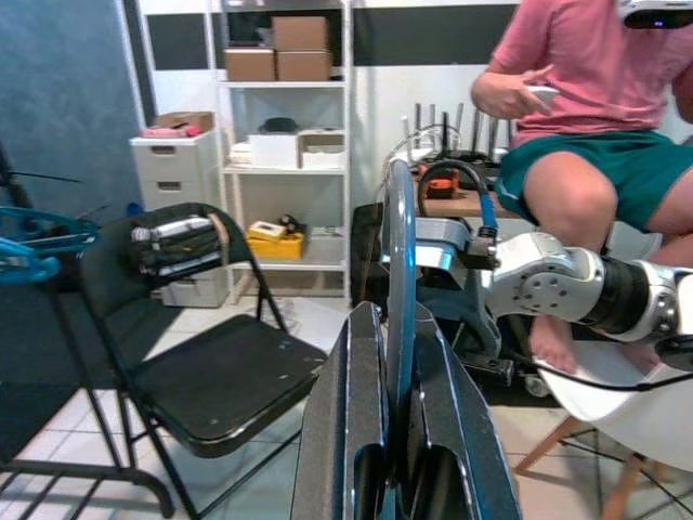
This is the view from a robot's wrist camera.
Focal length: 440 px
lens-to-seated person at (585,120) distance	98.0 cm
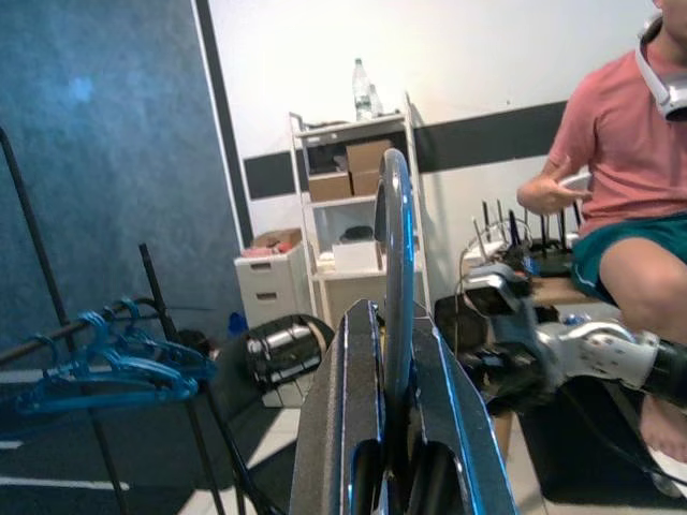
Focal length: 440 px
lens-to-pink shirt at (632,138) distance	99.3 cm
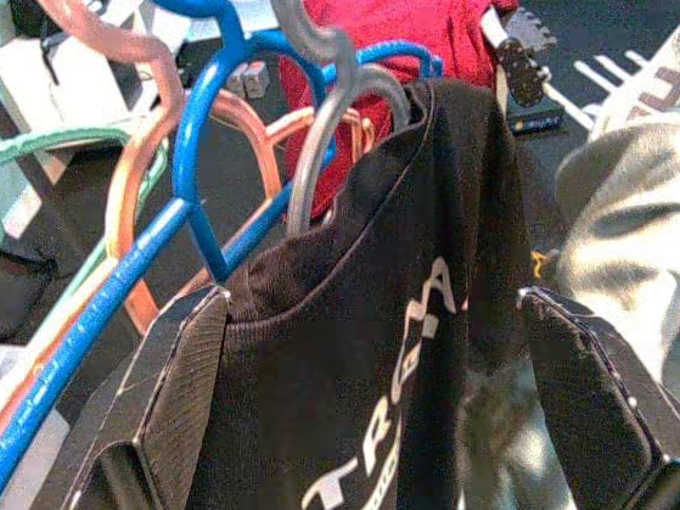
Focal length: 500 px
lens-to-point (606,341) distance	8.2 cm
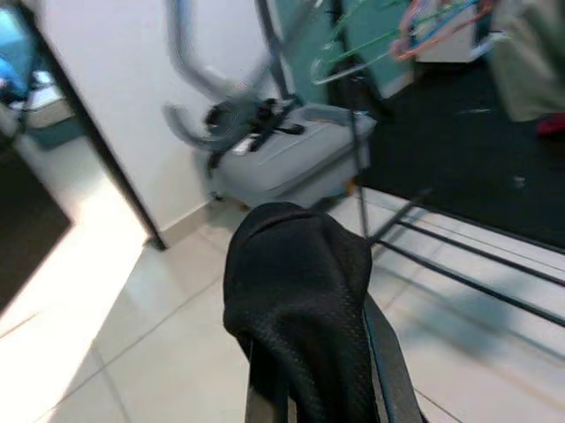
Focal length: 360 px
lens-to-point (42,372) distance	111.7 cm
